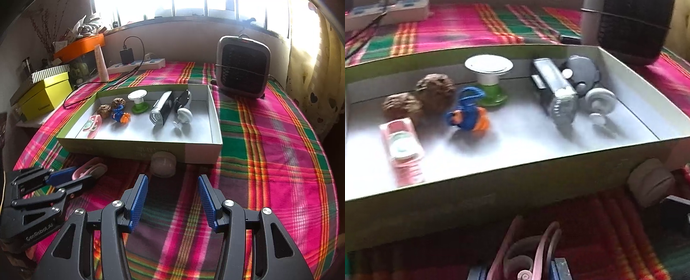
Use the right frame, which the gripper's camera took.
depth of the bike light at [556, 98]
Approx. 20.1 centimeters
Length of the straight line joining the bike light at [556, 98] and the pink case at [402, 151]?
Approx. 11.1 centimeters
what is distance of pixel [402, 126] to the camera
Approx. 16.4 centimeters
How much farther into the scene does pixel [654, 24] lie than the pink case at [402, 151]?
Approx. 17.4 centimeters
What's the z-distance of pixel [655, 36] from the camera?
Approx. 32.4 centimeters
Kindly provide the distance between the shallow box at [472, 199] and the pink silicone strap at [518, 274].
Approx. 3.9 centimeters
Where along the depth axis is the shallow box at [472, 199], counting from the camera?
Approx. 12.6 centimeters
